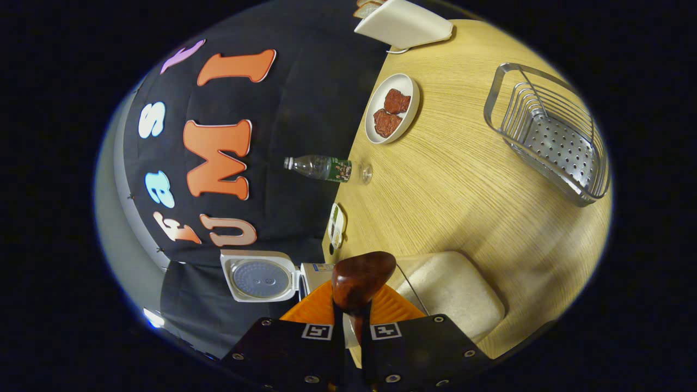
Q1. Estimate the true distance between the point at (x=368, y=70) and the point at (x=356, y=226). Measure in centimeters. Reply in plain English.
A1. My estimate is 60.6 cm.

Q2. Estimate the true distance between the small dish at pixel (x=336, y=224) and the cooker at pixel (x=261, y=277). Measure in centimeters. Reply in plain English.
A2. My estimate is 35.5 cm.

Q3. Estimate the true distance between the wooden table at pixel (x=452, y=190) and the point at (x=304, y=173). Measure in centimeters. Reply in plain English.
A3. My estimate is 31.6 cm.

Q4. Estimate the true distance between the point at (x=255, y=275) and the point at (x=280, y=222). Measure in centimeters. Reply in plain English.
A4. My estimate is 38.9 cm.

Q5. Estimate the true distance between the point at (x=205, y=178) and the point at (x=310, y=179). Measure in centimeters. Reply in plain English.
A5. My estimate is 45.7 cm.

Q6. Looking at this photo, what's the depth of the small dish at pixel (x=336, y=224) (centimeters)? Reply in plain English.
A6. About 66.3 cm.

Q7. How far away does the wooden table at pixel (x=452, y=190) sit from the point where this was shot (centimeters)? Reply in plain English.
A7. It's about 21.0 cm away.

